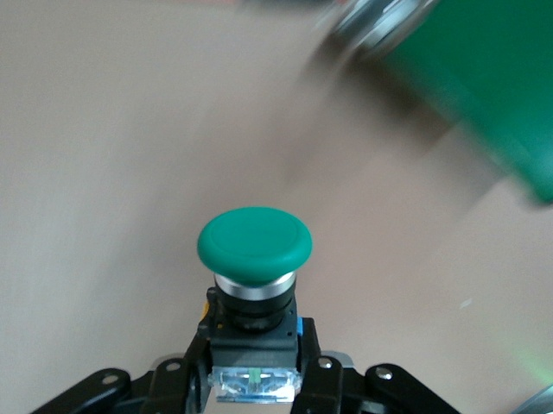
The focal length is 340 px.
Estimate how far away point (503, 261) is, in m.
0.318
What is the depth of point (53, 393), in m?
0.308
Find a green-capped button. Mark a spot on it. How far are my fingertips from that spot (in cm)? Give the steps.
Where the fingertips would meet: pixel (258, 337), depth ≈ 16.4 cm
Green-capped button: pixel (251, 245), depth ≈ 10.4 cm
Ahead = object depth - fingertip depth = 10.4 - 16.4 = -6.0 cm
Right of the fingertips ≈ 0.2 cm
Down from the fingertips ≈ -5.2 cm
Distance = √(ahead² + right² + down²) = √((-6.0)² + 0.2² + (-5.2)²) = 7.9 cm
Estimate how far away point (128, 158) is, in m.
0.229
